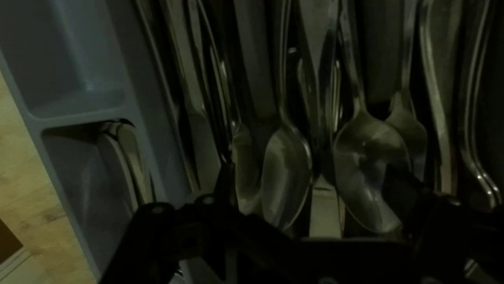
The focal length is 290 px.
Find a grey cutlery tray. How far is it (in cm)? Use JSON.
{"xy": [77, 68], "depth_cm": 18.9}
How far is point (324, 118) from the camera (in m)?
0.162
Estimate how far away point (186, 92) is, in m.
0.166
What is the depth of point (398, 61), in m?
0.146
